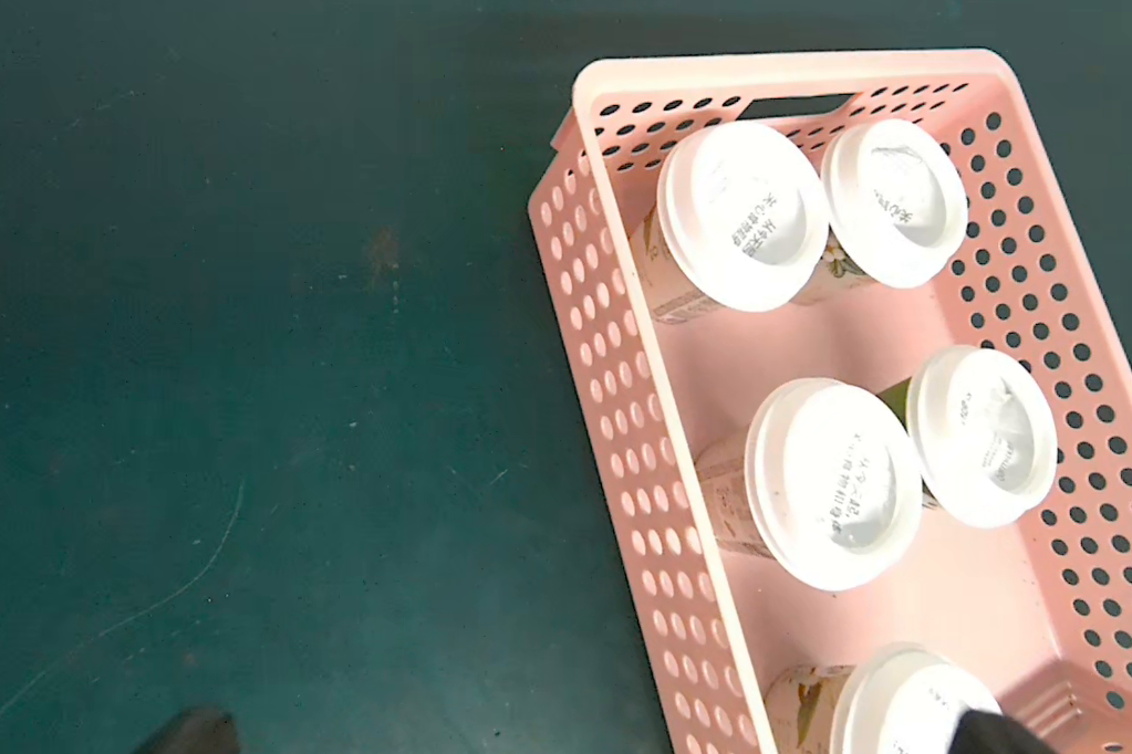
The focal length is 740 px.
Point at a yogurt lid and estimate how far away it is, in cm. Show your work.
Position in the image: (744, 207)
Opposite edges: (676, 147), (808, 278)
Apparent size = √((808 − 676)² + (278 − 147)²) = 186 px
True size ≈ 6.8 cm
Depth = focal length × true size ÷ apparent size = 740 × 6.8 ÷ 186 = 27.1 cm
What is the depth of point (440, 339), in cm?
30.3
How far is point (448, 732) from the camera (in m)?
0.268
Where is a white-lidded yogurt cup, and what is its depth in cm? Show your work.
Position in the image: (810, 488)
Opposite edges: (753, 418), (885, 570)
Apparent size = √((885 − 753)² + (570 − 418)²) = 201 px
True size ≈ 6.9 cm
Depth = focal length × true size ÷ apparent size = 740 × 6.9 ÷ 201 = 25.4 cm
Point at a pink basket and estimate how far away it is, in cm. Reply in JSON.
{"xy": [1068, 603], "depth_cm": 38.5}
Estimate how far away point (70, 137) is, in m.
0.267
